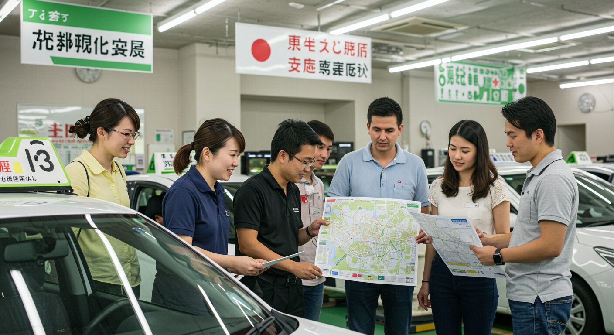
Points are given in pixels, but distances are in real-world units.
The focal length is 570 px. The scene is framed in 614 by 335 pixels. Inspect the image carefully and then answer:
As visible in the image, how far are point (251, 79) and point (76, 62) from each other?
263 inches

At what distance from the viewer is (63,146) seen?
11.2m

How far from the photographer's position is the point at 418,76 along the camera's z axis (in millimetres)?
15609

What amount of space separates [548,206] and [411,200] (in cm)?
85

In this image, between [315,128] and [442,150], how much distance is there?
12334mm

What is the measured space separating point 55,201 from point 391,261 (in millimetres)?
1516

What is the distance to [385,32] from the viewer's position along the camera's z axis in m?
11.1

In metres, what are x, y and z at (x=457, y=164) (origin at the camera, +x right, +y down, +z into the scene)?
(0.75, -0.01, 2.83)

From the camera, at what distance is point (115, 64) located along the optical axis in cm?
688

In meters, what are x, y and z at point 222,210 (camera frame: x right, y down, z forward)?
(-0.37, 0.19, 2.47)

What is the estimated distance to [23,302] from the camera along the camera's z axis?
63.8 inches

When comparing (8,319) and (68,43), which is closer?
(8,319)

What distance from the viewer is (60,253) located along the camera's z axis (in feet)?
5.87

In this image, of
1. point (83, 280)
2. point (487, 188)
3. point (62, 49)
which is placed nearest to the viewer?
point (83, 280)

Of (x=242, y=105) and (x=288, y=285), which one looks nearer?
(x=288, y=285)

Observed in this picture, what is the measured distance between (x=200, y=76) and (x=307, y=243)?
9.30m

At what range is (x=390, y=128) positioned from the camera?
2908 millimetres

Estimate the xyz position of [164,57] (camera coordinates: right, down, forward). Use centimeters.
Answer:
(-311, -239, 1244)

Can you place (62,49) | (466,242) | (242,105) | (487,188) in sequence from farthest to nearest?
(242,105) → (62,49) → (487,188) → (466,242)

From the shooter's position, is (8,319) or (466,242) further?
(466,242)

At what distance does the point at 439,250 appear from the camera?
8.21ft

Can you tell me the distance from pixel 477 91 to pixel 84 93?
7.79 metres

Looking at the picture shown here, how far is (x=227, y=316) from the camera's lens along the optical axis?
1789 millimetres
